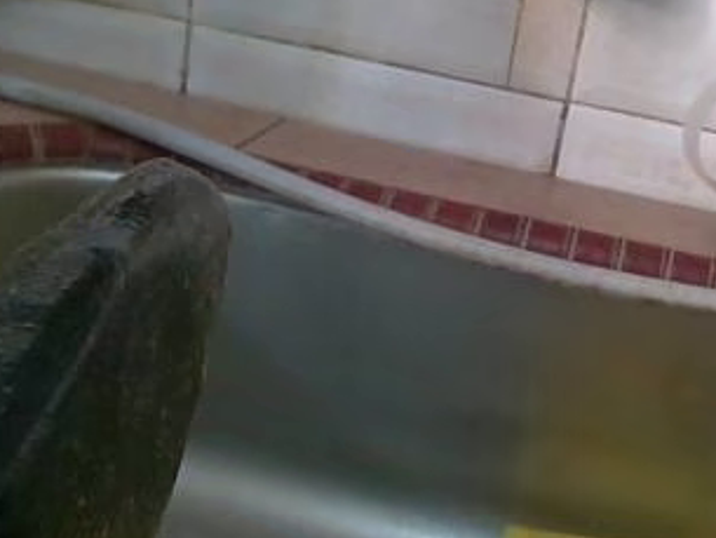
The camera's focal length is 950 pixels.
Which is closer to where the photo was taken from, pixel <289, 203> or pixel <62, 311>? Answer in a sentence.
In the depth comparison of pixel <289, 203> and pixel <62, 311>, the closer one is pixel <62, 311>.
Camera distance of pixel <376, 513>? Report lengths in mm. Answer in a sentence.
From the look of it, pixel <376, 513> is 411 mm from the camera.
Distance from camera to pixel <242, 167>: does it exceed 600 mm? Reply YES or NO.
NO
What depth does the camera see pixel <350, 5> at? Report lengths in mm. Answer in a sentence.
Pixel <350, 5> is at a depth of 436 mm.
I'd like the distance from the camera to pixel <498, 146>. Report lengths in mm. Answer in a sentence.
The distance from the camera to pixel <498, 146> is 439 mm.
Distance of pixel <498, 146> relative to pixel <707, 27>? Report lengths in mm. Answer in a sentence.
The straight-line distance between pixel <707, 27> and pixel <498, 146> is 109 mm.
